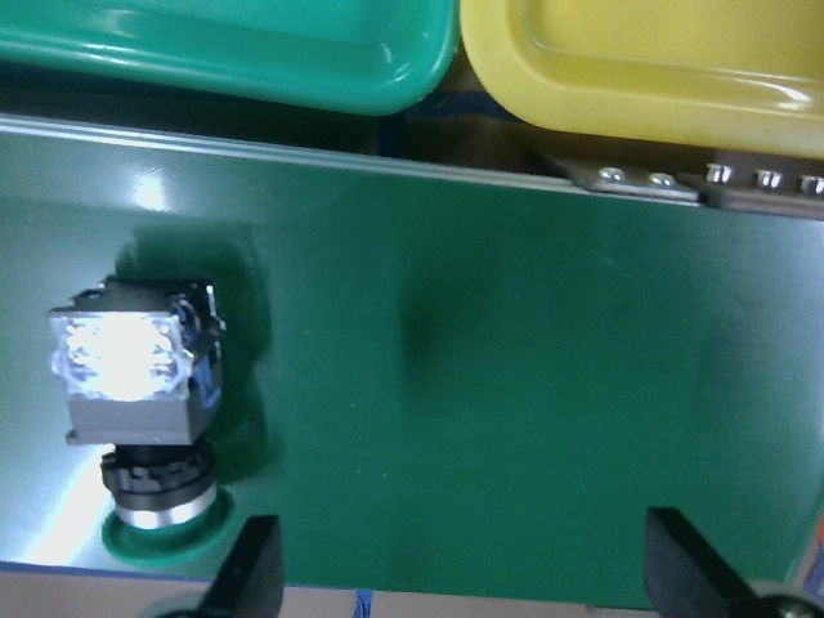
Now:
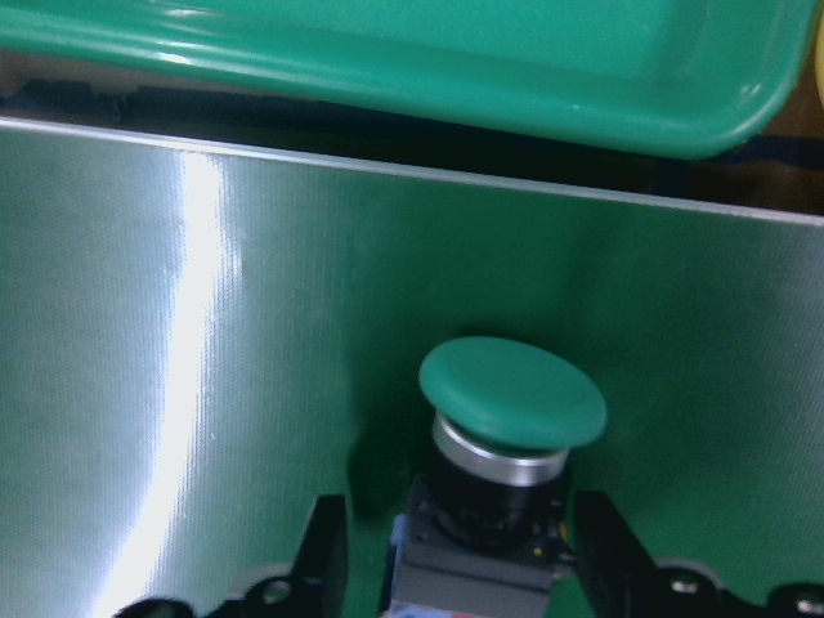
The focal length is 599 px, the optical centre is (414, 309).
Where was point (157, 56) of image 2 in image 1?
out of view
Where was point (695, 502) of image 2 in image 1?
[358, 399]
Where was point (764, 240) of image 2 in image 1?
[374, 185]
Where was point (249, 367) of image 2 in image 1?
out of view
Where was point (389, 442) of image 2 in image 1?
hidden
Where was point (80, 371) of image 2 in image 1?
out of view
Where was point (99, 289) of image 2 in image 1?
out of view
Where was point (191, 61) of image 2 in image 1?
out of view
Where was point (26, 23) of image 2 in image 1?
out of view
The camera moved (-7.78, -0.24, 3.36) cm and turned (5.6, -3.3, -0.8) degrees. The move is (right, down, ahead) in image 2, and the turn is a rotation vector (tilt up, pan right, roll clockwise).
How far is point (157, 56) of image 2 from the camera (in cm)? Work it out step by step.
In image 1: out of view, so can't triangulate
Estimated depth ≈ 16.7 cm
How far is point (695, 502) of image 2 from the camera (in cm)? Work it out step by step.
In image 1: (358, 399)
Lens distortion: small
With the camera's turn undone = (358, 399) rotated by (-5.6, 3.3, 0.8) degrees = (390, 459)
Parallax in x = 390 − 695 = -305 px
Pixels from centre = 390 − 414 = -24 px
Depth = (focal length × move right − pixels from centre × move ahead) / parallax = (599 × (-7.78) − (-24) × 3.36) / (-305) = (-4660.22 − (-80.64)) / (-305) = -4579.58 / (-305) = 15.0 cm
